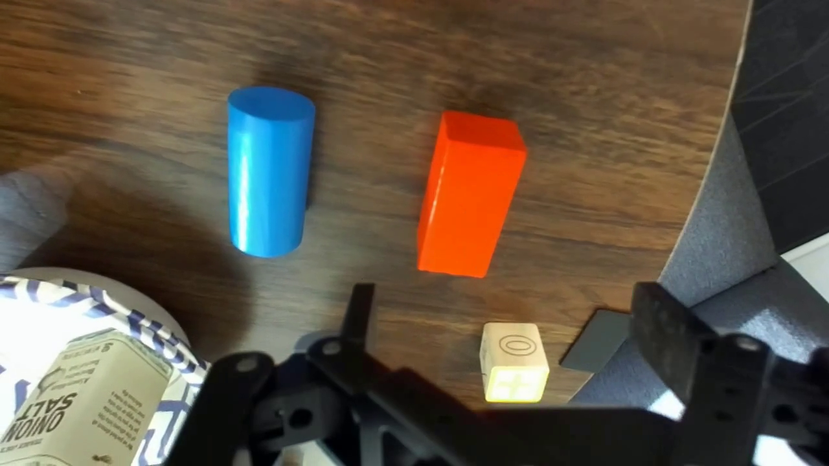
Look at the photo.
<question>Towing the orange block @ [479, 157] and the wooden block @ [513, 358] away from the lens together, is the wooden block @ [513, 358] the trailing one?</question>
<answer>no</answer>
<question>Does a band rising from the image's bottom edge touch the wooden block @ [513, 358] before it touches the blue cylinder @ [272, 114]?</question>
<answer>yes</answer>
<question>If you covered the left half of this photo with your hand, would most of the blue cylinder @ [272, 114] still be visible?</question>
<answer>no</answer>
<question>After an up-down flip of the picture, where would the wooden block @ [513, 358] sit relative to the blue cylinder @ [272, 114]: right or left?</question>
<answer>right</answer>
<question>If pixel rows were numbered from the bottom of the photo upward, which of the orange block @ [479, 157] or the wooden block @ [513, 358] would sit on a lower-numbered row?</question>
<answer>the wooden block</answer>
